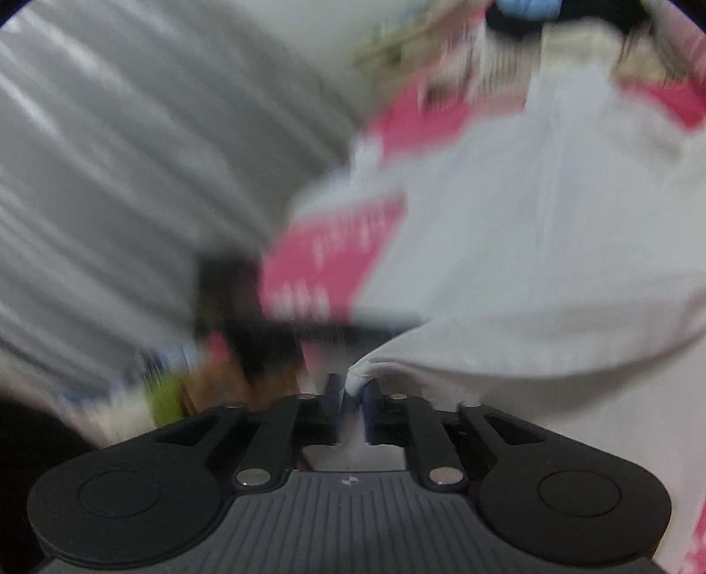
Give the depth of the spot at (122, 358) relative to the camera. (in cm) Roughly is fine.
129 cm
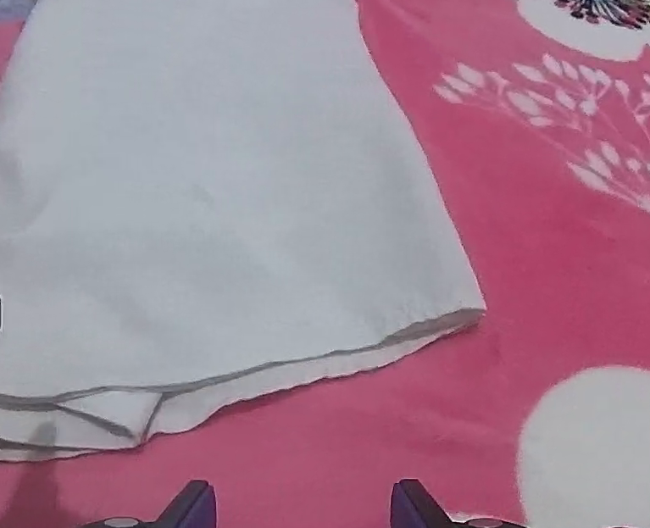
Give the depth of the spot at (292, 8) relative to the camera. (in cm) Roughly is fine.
36 cm
